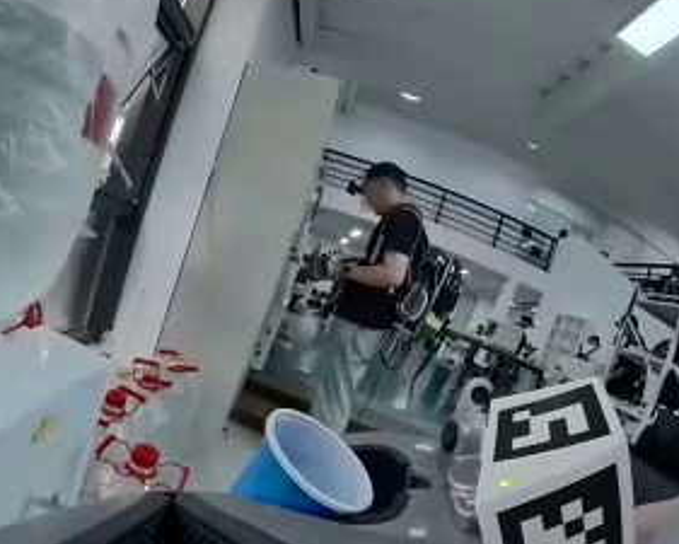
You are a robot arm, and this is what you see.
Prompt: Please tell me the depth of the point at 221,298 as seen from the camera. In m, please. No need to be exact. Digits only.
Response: 1.47

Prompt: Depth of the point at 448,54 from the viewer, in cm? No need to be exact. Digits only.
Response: 273

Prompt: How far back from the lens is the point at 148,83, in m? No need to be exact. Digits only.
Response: 1.40

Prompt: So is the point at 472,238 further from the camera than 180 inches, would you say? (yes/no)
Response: Yes

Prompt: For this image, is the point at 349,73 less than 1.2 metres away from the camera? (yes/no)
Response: No

